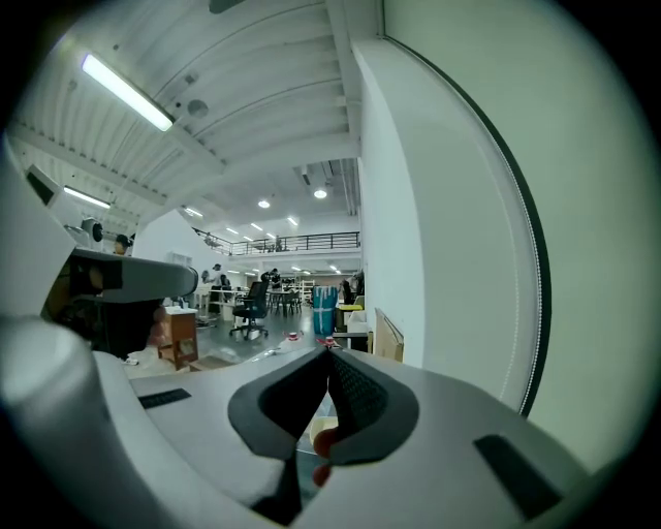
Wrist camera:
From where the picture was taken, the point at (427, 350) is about 16.5 cm away.
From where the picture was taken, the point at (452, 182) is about 18.6 cm away.
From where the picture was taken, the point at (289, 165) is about 177.0 cm away.
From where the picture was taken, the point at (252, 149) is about 164.9 cm away.
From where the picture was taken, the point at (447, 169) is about 19.0 cm away.
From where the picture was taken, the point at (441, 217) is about 18.3 cm away.
